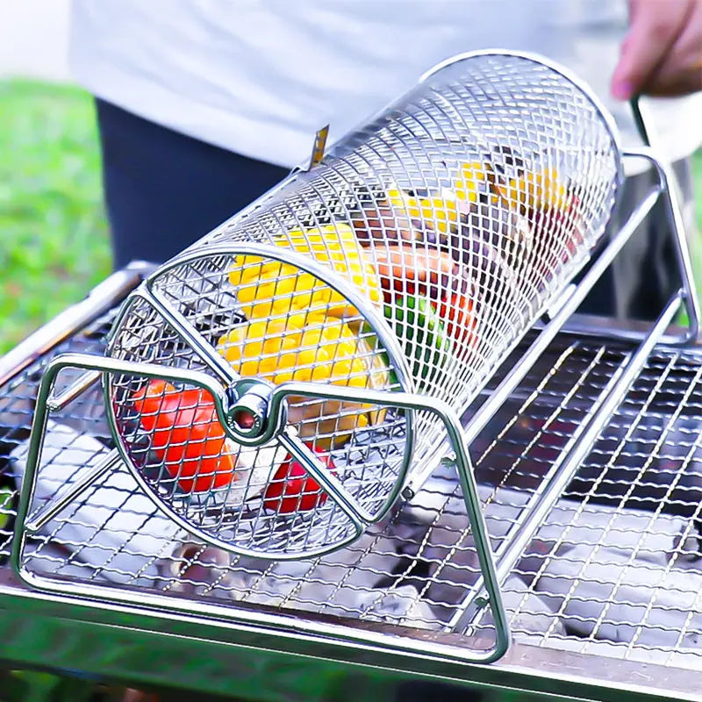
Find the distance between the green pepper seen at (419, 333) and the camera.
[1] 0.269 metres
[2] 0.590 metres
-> 2
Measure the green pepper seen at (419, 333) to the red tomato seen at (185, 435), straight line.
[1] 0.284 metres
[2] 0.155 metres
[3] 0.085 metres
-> 3
